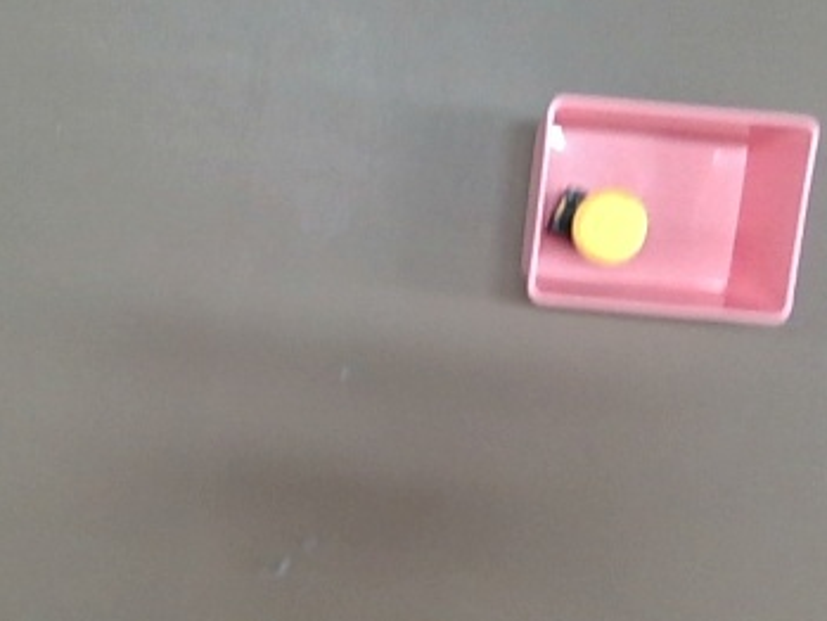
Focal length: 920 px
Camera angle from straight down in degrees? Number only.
8
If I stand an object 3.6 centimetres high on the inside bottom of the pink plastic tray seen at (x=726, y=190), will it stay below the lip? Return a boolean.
true
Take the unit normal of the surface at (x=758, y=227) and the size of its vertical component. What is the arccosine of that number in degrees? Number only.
86
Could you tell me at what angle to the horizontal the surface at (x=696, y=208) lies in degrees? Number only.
1
